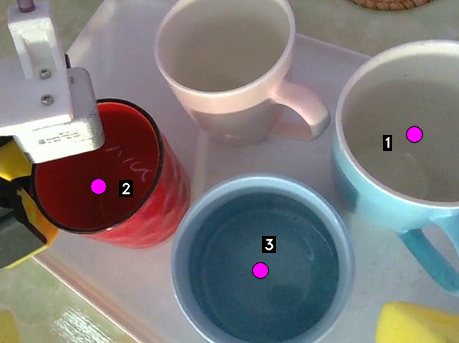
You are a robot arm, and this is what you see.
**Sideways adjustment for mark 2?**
2.9 inches left.

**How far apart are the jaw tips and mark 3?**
Around 6.7 inches.

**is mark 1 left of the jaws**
No.

